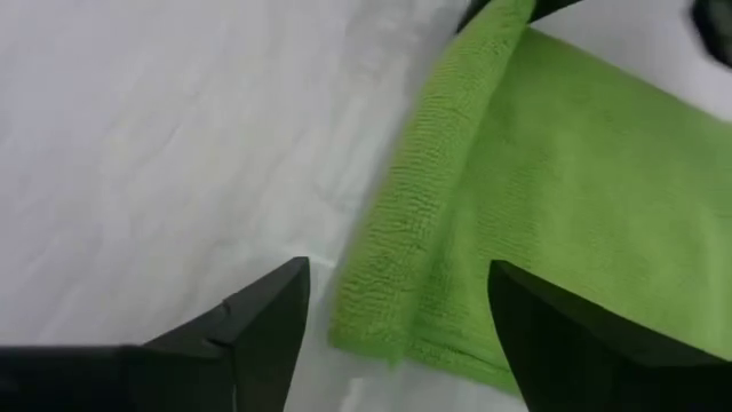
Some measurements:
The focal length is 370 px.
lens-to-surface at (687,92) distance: 19.7cm
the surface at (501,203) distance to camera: 15.2cm
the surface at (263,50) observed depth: 14.3cm
